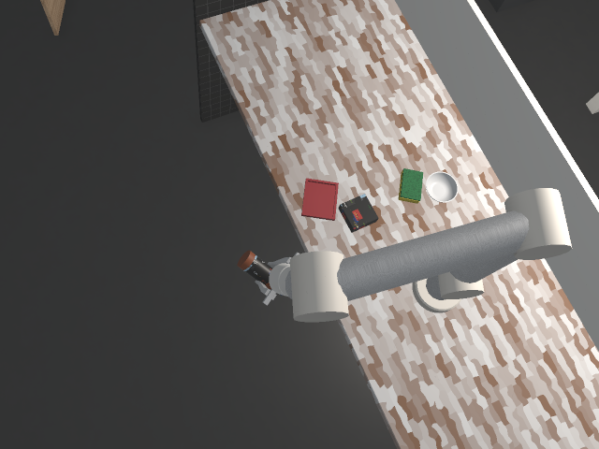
Operator: Estimate the distance from the camera to the bottle at 255,267.
a: 1.34 m
b: 0.62 m
Robot: a: 1.34 m
Operator: Does the sponge at 411,185 fall at a range of less than 2 m from the camera?
a: Yes
b: No
Robot: a: Yes
Operator: Find the distance between the bottle at 255,267 and the sponge at 411,185.
a: 0.40 m
b: 0.27 m
c: 0.59 m
Robot: c: 0.59 m
Operator: camera distance: the point at 47,198 less than the bowl at 442,187?
a: No
b: Yes
Robot: a: No
Operator: So is the tray at 320,199 further from the camera than 0.7 m, would you say?
a: No
b: Yes
Robot: b: Yes
Operator: How far does the point at 367,224 lie from the point of view of this shot?
a: 1.65 m
b: 3.46 m
c: 7.24 m
Robot: a: 1.65 m
Operator: Which lies at a shorter distance from the camera: the point at 314,211 or the point at 70,393?
a: the point at 314,211
b: the point at 70,393
Robot: a: the point at 314,211
Operator: From where this photo was taken, how far away is the point at 453,320?
a: 2.99 m
b: 1.62 m
c: 5.53 m
d: 0.87 m
Robot: b: 1.62 m
